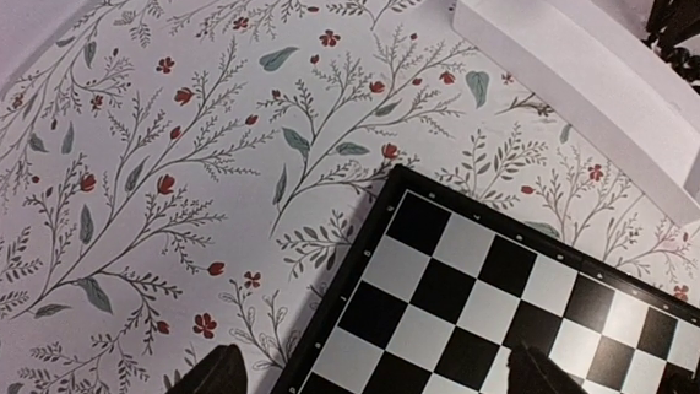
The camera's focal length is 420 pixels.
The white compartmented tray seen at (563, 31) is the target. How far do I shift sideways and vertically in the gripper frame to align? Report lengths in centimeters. Shift 16.8 centimeters right and 4.4 centimeters up.
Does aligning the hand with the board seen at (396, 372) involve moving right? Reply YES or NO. YES.
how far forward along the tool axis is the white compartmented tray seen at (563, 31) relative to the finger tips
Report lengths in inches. Something like 11.6 inches.
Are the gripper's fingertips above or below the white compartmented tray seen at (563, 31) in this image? In the image, the gripper's fingertips are below the white compartmented tray seen at (563, 31).
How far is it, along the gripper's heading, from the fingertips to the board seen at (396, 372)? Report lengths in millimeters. The board seen at (396, 372) is 84 millimeters ahead.
